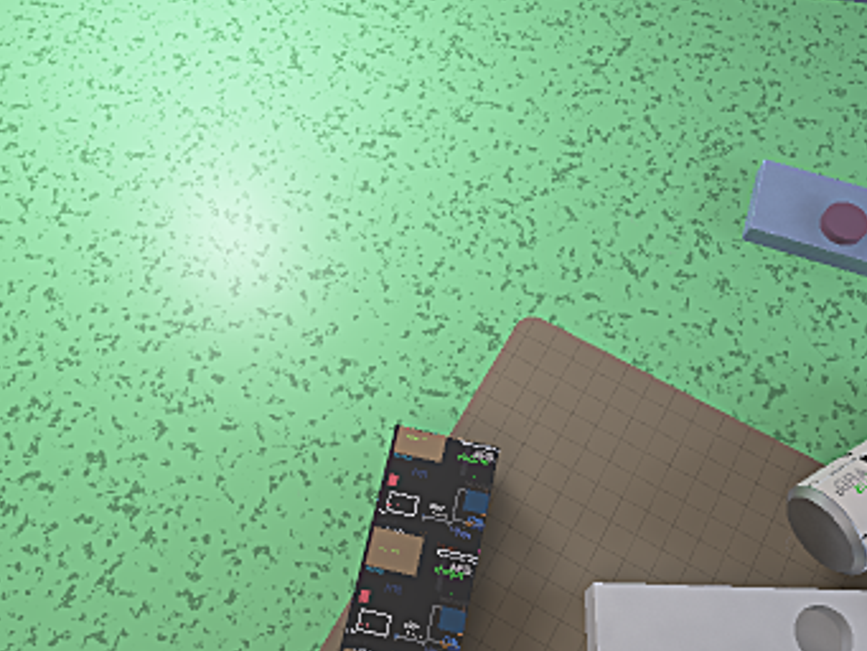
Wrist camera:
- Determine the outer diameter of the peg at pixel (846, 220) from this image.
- Approximately 1.1 in
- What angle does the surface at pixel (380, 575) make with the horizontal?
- Approximately 0 degrees
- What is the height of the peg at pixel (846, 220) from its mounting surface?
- Approximately 0.3 in
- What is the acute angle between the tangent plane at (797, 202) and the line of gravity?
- Approximately 90 degrees
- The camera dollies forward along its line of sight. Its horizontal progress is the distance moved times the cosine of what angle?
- Approximately 63 degrees
